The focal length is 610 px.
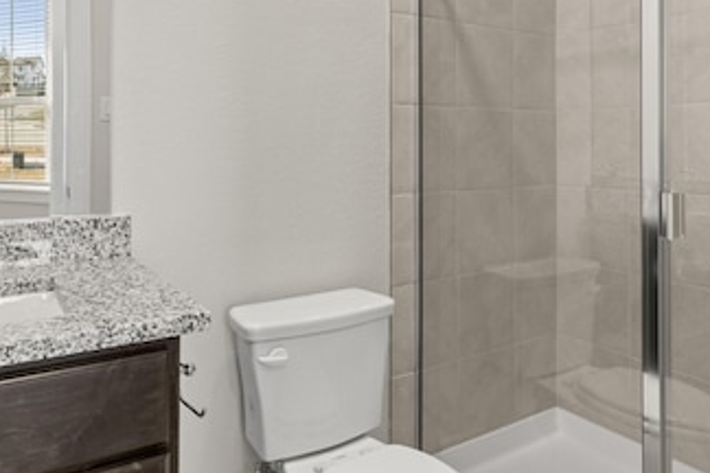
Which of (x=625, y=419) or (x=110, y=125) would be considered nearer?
(x=110, y=125)

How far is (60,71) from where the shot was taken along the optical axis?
1400 mm

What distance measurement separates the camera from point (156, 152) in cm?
152

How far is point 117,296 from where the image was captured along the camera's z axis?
1119mm

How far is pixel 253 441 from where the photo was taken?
5.49ft

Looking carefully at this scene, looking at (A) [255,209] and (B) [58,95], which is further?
(A) [255,209]

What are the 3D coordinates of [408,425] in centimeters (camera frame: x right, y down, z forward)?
(17, 61, 214)

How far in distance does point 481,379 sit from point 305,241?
2.45 feet

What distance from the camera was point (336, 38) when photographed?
1787mm

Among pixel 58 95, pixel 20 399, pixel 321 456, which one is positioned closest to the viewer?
pixel 20 399

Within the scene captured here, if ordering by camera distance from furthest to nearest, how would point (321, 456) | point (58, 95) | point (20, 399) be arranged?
point (321, 456) → point (58, 95) → point (20, 399)

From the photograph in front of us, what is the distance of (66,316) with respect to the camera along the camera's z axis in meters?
0.99

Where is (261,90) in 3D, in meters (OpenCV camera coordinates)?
(-0.26, -0.41, 1.66)

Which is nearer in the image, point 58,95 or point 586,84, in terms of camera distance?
point 58,95

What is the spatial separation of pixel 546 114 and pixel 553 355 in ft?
2.37

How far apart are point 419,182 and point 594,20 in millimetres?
712

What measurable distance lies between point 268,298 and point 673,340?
102 cm

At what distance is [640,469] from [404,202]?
3.09 feet

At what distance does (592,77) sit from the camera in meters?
1.69

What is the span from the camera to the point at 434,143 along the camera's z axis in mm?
1999

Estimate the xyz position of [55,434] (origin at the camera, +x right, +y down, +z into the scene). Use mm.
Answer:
(-446, 288, 931)

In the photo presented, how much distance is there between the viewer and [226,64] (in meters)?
1.59

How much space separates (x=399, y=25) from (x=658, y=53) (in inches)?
31.1
